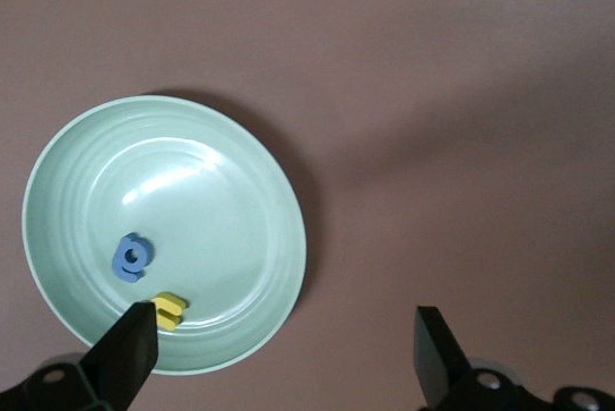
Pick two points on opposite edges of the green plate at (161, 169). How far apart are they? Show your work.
True size ≈ 19.6 cm
Opposite edges: (31, 176), (299, 288)
Size in pixels = √((299 − 31)² + (288 − 176)²) = 290 px
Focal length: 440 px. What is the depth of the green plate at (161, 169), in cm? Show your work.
Distance = focal length × true size ÷ size in pixels = 440 × 19.6 ÷ 290 = 29.7 cm
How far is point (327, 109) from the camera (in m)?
0.297
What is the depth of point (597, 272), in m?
0.301
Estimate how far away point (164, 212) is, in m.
0.314
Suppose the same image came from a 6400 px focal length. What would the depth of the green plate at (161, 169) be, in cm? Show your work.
Distance = focal length × true size ÷ size in pixels = 6400 × 19.6 ÷ 290 = 432.6 cm
